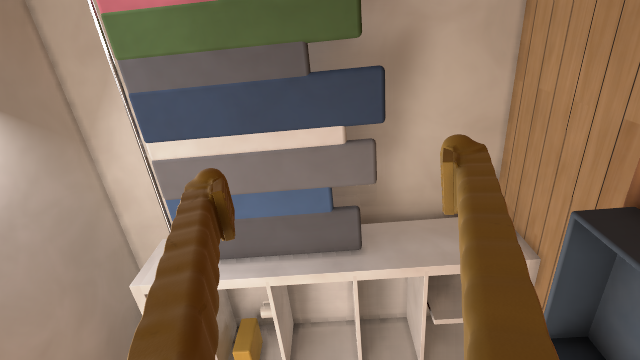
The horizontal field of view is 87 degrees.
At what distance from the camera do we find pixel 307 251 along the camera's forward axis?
6.731ft

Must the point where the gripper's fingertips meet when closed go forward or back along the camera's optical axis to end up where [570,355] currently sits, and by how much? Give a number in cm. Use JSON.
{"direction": "forward", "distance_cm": 14.4}

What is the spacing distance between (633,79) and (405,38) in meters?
1.022

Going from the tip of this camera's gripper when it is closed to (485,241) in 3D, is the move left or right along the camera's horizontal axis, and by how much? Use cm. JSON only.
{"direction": "right", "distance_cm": 4.6}

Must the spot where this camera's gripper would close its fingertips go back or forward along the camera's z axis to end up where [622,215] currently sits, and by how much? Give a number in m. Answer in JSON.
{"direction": "forward", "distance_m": 0.078}

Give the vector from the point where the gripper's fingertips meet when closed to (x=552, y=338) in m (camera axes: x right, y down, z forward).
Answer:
(0.263, 0.186, 0.164)

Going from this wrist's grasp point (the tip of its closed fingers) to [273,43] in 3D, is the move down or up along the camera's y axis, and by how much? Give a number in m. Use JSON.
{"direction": "up", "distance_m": 0.616}

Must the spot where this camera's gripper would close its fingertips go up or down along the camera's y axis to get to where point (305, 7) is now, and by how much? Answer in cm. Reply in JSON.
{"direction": "up", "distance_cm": 74.4}

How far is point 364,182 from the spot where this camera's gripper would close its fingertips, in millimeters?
1622

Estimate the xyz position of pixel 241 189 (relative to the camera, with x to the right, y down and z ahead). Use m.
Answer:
(-0.431, 0.052, 1.868)

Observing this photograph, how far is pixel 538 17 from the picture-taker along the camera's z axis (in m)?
1.698

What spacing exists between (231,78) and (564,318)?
154.5cm

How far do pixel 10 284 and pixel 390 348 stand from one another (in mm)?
2216

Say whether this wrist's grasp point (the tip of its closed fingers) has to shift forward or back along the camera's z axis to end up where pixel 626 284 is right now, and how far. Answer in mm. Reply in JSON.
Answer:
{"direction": "forward", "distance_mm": 101}

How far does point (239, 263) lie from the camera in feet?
6.749

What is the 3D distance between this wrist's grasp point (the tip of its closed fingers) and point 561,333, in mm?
362

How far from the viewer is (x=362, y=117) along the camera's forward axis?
1.679 metres

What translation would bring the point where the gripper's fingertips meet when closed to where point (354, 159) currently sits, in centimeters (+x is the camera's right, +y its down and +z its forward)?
(17.2, -10.7, 154.6)

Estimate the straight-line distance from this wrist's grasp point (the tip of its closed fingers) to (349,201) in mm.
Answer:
2123

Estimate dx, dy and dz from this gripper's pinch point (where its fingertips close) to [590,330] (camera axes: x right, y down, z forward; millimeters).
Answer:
(301, 173, 156)
